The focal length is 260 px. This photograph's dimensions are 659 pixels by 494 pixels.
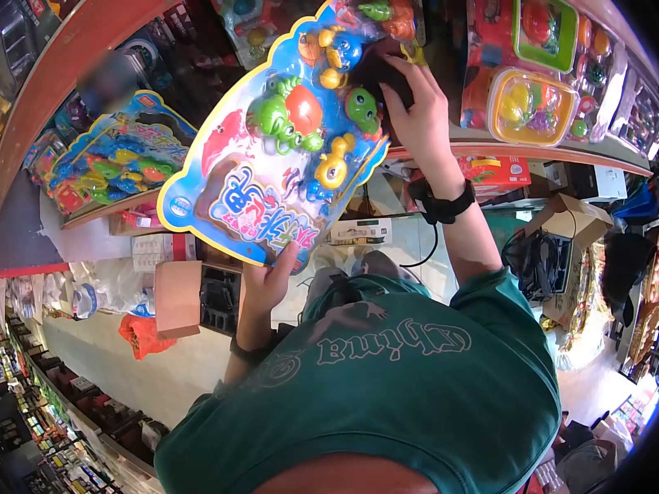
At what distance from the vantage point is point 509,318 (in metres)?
0.239

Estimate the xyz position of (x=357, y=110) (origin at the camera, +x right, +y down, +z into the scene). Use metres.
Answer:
(0.038, -0.171, 0.287)

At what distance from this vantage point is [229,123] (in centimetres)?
18.8

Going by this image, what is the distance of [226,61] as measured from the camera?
42.4cm

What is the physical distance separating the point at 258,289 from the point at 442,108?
31.6cm

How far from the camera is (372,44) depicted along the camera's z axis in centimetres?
22.5

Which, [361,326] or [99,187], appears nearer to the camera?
[361,326]

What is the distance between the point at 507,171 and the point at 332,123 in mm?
629

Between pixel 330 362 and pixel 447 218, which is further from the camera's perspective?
pixel 447 218

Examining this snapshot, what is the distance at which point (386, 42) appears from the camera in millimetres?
232

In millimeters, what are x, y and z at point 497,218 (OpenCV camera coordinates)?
(1006, -155, 1264)

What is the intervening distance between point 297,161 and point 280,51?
0.129m

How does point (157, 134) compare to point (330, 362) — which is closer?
point (330, 362)

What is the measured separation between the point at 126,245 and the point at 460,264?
1441mm

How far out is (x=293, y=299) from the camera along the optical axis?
1449 millimetres

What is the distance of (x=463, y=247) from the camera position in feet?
1.044

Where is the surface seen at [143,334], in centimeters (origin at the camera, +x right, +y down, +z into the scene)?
(-131.4, 65.3, 138.7)

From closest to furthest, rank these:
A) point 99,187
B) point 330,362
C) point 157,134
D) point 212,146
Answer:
point 212,146
point 330,362
point 157,134
point 99,187

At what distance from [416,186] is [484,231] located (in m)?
0.119

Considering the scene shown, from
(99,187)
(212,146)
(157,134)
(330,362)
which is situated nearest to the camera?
(212,146)

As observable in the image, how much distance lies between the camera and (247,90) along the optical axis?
7.29 inches

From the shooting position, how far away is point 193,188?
189mm

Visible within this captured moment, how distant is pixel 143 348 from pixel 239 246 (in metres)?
1.882
